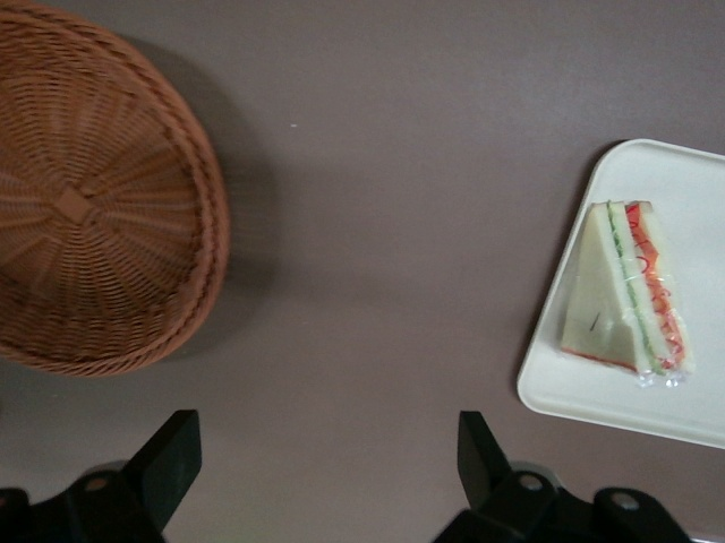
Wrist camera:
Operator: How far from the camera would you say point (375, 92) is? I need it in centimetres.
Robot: 35.4
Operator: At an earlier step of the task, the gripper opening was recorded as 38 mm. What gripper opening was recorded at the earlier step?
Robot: 38 mm
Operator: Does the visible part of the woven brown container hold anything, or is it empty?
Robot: The visible part of the woven container is empty.
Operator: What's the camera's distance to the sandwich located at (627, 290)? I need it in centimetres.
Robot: 31.7
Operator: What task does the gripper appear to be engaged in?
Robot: The gripper appears to be engaged in moving a sandwich between a white tray and a woven basket.
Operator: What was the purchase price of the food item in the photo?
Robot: The purchase price cannot be determined from the photo.
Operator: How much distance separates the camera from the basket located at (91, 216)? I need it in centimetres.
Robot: 37.9
